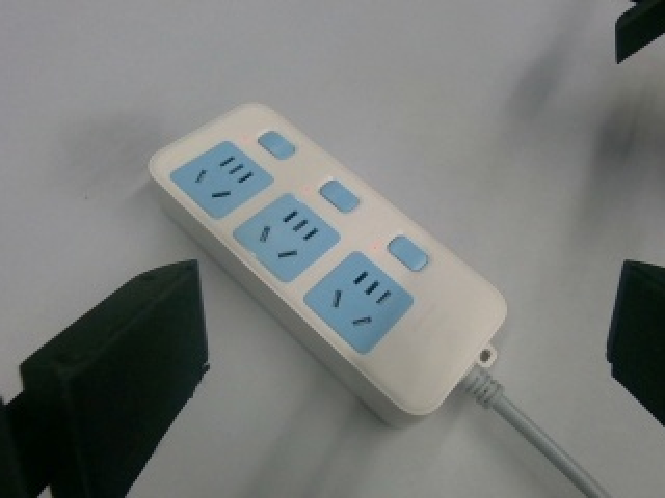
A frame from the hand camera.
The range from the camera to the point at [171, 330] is 8.2 centimeters.
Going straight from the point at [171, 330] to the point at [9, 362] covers 15.2 centimeters.
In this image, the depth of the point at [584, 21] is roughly 36.8 centimeters.
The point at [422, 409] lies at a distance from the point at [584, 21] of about 37.3 centimeters.
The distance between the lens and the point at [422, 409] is 16.6 centimeters.
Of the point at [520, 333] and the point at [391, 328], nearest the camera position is the point at [391, 328].
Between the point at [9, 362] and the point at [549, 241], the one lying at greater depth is the point at [549, 241].
